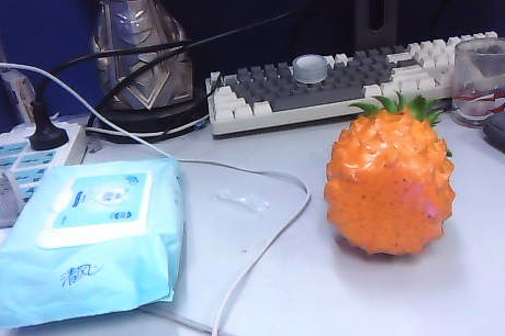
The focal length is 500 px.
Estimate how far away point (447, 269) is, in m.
0.375
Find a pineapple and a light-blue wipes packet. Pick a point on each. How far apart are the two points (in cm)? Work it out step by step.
Pineapple: at (390, 181), depth ~ 34.3 cm
Light-blue wipes packet: at (91, 239), depth ~ 35.3 cm
Gap across the image ~ 21.3 cm
Depth gap = 35.3 - 34.3 = 1.0 cm
Straight-line distance = sqrt(gap across the image**2 + depth gap**2) = sqrt(21.3**2 + 1.0**2) = 21.3 cm
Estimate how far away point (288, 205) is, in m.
0.477
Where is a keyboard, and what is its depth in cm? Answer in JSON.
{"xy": [356, 79], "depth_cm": 66.9}
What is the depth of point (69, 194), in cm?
41.3
